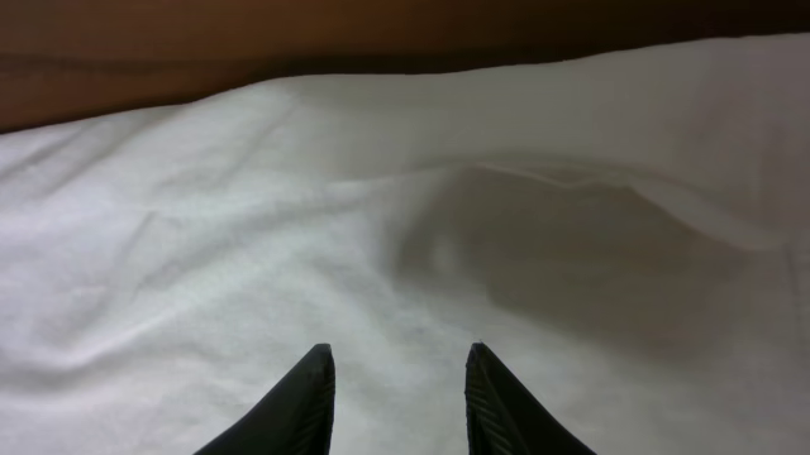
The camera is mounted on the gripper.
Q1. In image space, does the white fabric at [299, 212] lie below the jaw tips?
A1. No.

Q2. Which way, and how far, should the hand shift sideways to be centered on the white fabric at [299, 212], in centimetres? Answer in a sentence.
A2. Laterally, the white fabric lies away from the gripper tips by 3.2 cm to the left.

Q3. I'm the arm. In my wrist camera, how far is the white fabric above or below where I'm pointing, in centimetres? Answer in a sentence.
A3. The TCP, moving up or down in the tool frame to center on the white fabric, needs to go 2.1 cm up.

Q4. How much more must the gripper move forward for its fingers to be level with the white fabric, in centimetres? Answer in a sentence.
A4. To be level with the white fabric, the gripper must still advance 4.6 cm.

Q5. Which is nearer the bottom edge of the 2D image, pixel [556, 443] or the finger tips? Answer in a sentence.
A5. Pixel [556, 443] is nearer the bottom of the 2D image than the finger tips.

